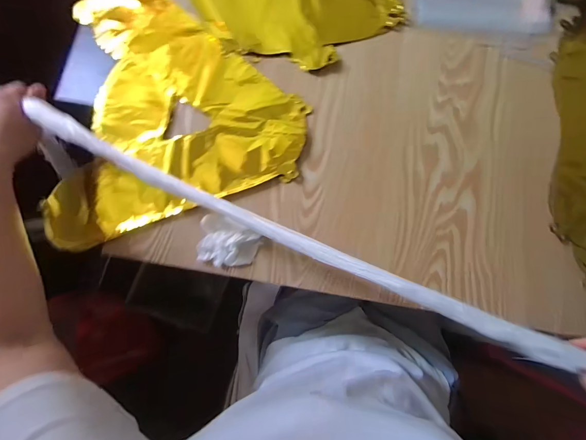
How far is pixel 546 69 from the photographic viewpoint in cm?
44.1

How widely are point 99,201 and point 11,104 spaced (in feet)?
0.456

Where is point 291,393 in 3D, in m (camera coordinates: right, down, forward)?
(0.000, 0.190, 0.331)

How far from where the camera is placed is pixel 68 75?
495 mm

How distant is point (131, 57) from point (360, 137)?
355 mm

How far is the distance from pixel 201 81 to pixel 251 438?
44.7cm

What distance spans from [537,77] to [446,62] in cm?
14.0

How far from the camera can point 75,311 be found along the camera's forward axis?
0.751 meters

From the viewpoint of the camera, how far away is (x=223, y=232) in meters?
0.404

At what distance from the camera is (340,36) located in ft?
1.517

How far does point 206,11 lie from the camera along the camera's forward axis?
47.2cm

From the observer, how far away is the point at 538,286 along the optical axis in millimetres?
390

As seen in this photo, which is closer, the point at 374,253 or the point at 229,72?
the point at 374,253

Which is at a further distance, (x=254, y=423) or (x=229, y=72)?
(x=229, y=72)

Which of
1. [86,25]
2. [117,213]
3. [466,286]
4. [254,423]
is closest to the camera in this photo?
[254,423]

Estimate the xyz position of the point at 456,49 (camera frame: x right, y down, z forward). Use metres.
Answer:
(0.255, -0.264, 0.454)

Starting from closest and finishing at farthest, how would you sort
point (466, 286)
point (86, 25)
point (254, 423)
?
point (254, 423) → point (466, 286) → point (86, 25)

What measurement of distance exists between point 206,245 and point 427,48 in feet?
1.457

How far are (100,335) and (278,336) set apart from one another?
530 mm

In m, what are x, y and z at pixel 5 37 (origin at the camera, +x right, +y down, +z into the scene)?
(-0.706, -0.450, 0.802)

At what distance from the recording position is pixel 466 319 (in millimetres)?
314

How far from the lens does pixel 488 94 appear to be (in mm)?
438

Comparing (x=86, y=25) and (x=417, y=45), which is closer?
(x=417, y=45)
